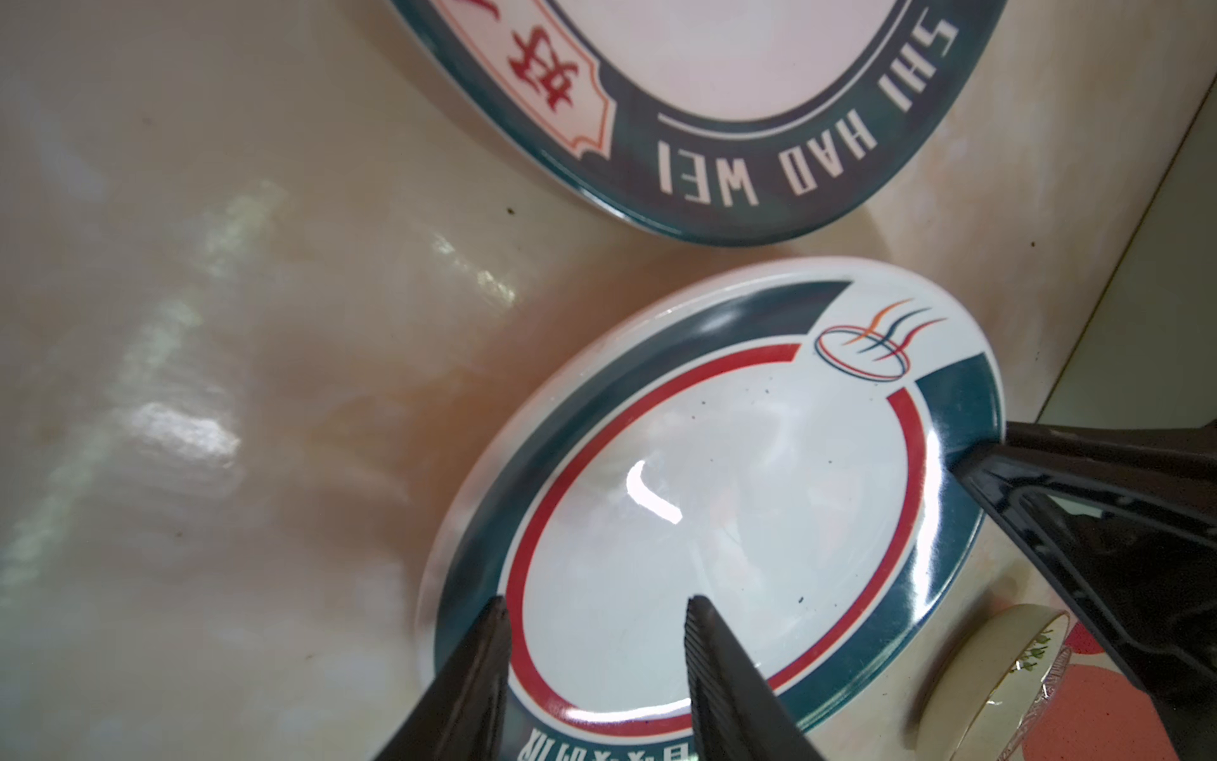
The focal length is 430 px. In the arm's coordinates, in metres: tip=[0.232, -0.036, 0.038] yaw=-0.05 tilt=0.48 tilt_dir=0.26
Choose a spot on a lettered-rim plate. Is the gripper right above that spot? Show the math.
Lettered-rim plate: at (775, 315)
Going straight down, the gripper lands at: (558, 553)
Offset right in the picture ≈ 0.048 m
Offset up in the picture ≈ 0.058 m
Picture right, in the arm's axes = (cos(yaw), sin(yaw)) = (cos(-0.05), sin(-0.05)) = (0.999, -0.050)
Picture up, in the arm's axes = (-sin(yaw), cos(yaw)) = (0.050, 0.999)
Move = offset right × picture right + offset up × picture up = 0.048 × (0.999, -0.050) + 0.058 × (0.050, 0.999) = (0.051, 0.056) m
Goal = tip + move = (0.232, -0.036) + (0.051, 0.056) = (0.283, 0.020) m
Distance to move = √(0.051² + 0.056²) = 0.076 m
Lined up (within 0.02 m)? 0.076 ≥ 0.02, so no
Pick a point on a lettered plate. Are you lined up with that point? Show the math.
Lettered plate: at (729, 458)
Going straight down, the gripper lands at: (558, 553)
Offset right in the picture ≈ 0.052 m
Offset up in the picture ≈ 0.016 m
Picture right, in the arm's axes = (cos(yaw), sin(yaw)) = (cos(-0.05), sin(-0.05)) = (0.999, -0.050)
Picture up, in the arm's axes = (-sin(yaw), cos(yaw)) = (0.050, 0.999)
Move = offset right × picture right + offset up × picture up = 0.052 × (0.999, -0.050) + 0.016 × (0.050, 0.999) = (0.053, 0.013) m
Goal = tip + move = (0.232, -0.036) + (0.053, 0.013) = (0.285, -0.023) m
Distance to move = √(0.053² + 0.013²) = 0.055 m
Lined up (within 0.02 m)? 0.055 ≥ 0.02, so no
